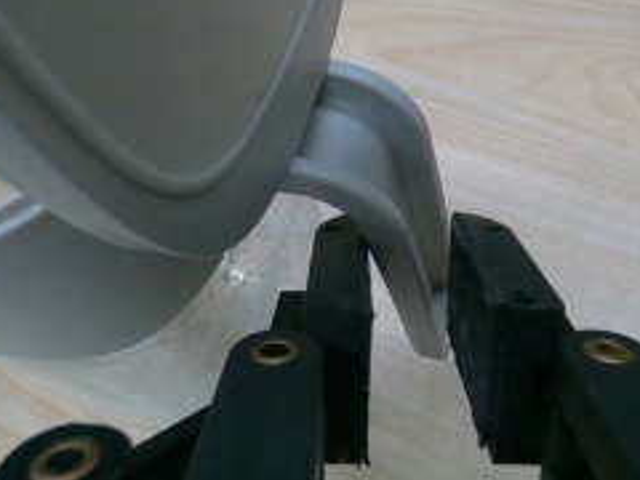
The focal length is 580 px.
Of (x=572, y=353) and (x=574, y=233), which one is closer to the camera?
(x=572, y=353)

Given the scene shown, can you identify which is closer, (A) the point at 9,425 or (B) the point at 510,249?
(B) the point at 510,249

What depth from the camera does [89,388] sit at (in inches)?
6.89

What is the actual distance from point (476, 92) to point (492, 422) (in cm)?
14.9

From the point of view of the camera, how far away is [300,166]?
87mm

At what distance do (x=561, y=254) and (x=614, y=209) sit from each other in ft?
0.074

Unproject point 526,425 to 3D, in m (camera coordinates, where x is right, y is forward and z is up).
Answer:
(0.028, 0.076, -0.025)

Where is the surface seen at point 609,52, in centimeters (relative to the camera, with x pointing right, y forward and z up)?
(10.3, 19.7, 6.7)

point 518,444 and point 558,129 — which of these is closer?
point 518,444

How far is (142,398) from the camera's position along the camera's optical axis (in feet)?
0.557

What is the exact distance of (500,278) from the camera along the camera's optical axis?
0.261ft

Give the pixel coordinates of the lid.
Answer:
(102, 52)

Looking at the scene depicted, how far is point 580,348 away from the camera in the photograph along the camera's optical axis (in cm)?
7.0

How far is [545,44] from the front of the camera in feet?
0.676

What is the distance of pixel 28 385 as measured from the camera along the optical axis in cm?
18.0

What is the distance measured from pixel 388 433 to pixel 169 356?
69mm

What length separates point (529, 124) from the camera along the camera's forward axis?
0.189m
